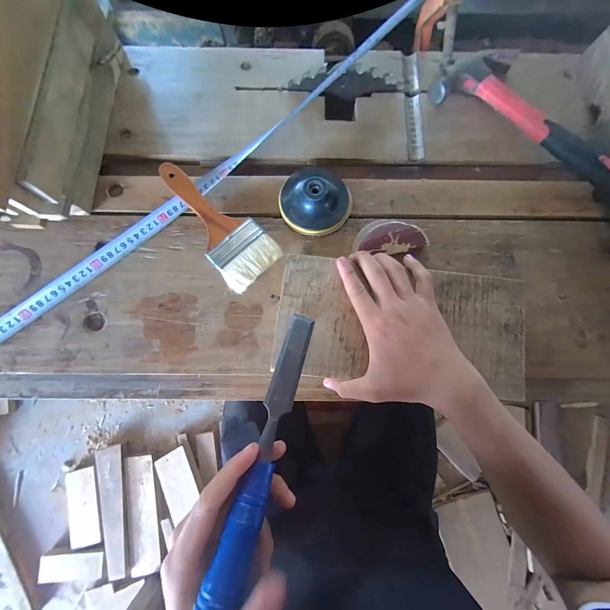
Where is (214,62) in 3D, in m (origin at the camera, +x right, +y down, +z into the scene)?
(-0.138, -0.368, 0.392)

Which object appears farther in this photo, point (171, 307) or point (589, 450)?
point (589, 450)

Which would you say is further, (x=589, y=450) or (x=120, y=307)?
(x=589, y=450)

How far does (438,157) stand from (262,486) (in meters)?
0.44

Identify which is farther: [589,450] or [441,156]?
[589,450]

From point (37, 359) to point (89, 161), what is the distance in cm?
25.4

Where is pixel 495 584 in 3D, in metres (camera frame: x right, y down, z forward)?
(0.669, 0.985, 0.908)

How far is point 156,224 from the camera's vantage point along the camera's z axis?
33.4 cm

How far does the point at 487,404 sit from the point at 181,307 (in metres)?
0.34

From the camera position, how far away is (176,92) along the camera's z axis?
1.243 feet

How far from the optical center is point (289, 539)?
0.28 metres

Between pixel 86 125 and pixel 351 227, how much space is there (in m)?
0.36

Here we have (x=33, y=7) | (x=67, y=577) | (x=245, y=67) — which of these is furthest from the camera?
(x=67, y=577)

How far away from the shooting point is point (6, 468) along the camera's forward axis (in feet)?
3.56

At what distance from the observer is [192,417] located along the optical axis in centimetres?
112.3

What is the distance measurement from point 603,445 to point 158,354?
1720 mm

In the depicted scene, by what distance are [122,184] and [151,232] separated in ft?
0.28

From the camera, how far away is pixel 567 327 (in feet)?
1.03

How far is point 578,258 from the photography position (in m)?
0.34

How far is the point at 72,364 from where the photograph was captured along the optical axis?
305 millimetres

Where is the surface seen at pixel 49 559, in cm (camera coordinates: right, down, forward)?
(-100.8, 100.2, 101.6)

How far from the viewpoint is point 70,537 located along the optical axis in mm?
1028

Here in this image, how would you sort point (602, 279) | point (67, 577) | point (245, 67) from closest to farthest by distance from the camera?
point (602, 279) → point (245, 67) → point (67, 577)
